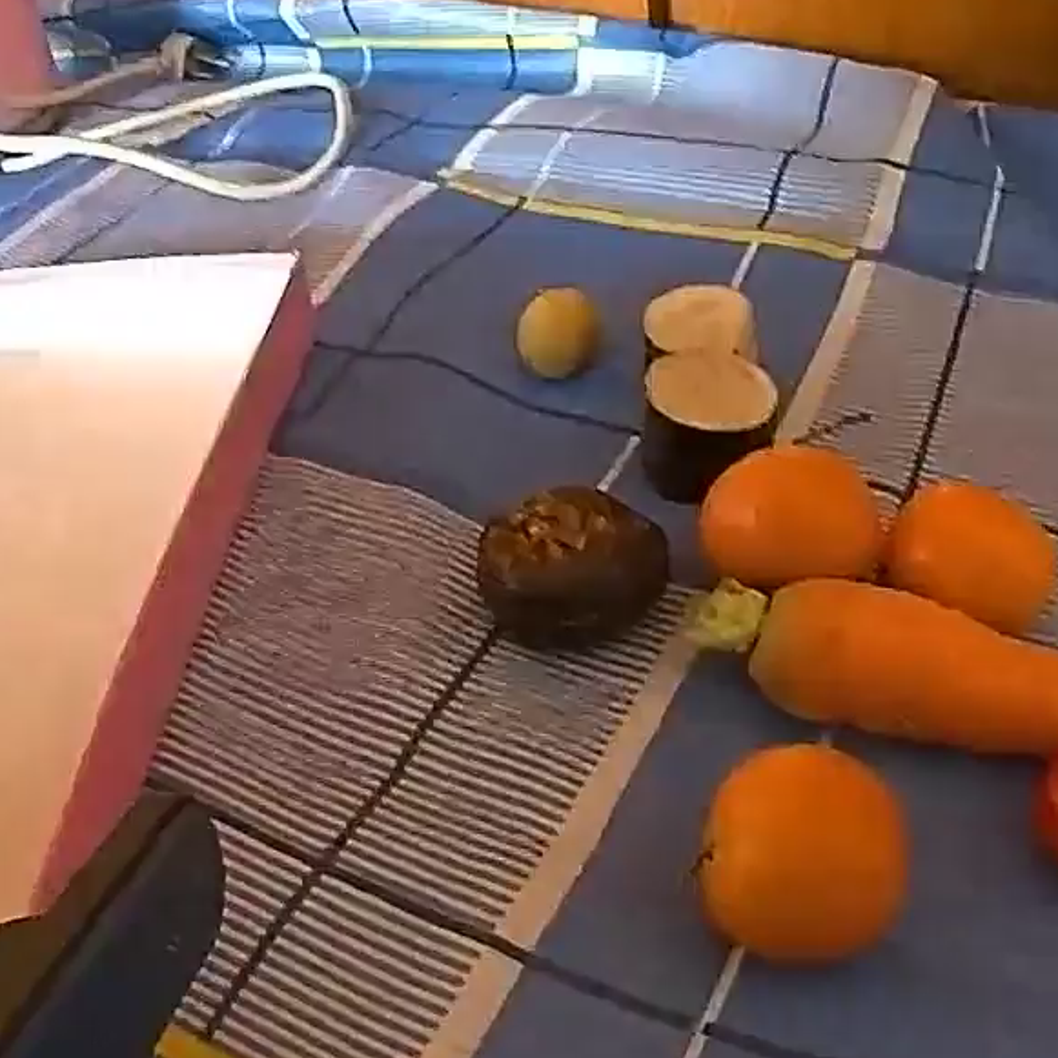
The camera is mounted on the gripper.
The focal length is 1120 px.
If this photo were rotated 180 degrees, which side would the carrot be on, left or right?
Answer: left
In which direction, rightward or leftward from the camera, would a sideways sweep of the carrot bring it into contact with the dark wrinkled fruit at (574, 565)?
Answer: leftward
